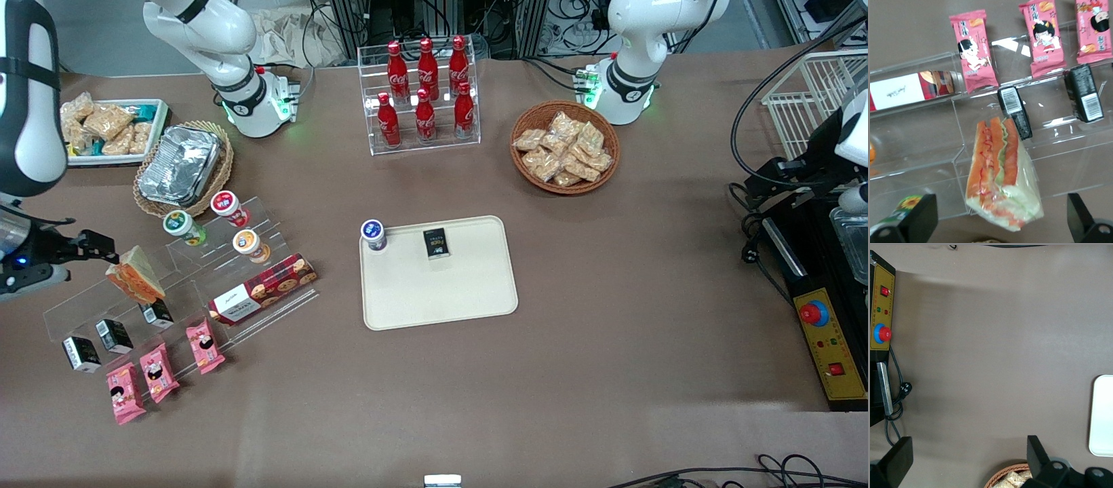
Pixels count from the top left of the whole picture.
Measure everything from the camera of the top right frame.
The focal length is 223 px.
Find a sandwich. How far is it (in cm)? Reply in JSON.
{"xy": [999, 174], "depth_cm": 19.3}
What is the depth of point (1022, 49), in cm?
41.2
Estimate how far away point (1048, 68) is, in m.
0.360
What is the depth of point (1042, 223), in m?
0.460
